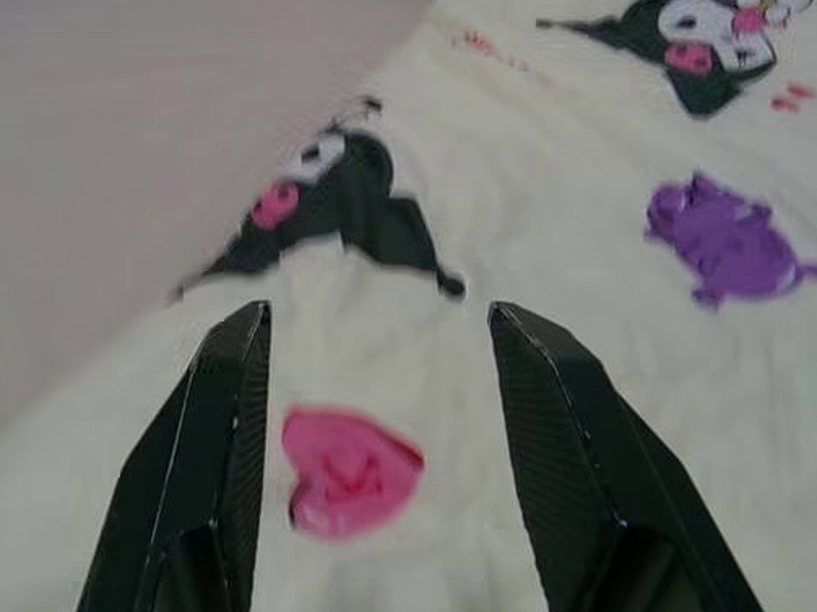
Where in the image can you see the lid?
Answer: Not in this picture.
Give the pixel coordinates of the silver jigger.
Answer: Not in this picture.
Set the gripper width for the pink heart: how wide is it? In cm, please. Roughly is fine.
Answer: 6 cm.
